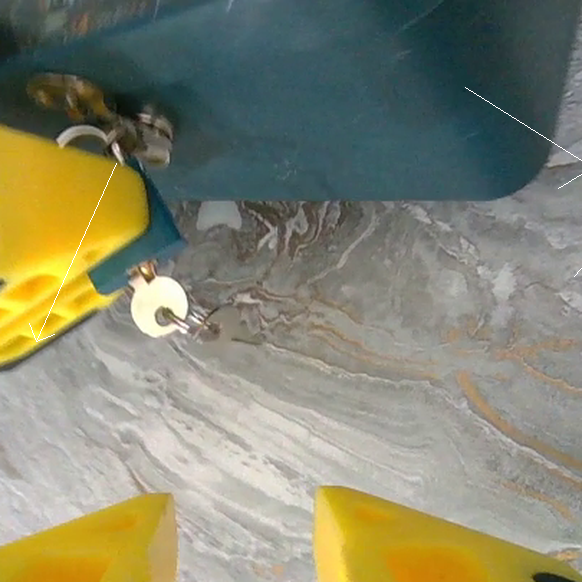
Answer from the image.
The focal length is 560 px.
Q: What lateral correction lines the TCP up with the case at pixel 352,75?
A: Right by 1.8 cm
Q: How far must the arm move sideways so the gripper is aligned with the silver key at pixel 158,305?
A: Left by 2.0 cm
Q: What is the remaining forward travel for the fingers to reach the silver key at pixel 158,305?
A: About 5.4 cm
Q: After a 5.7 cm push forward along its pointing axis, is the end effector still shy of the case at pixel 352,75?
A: No
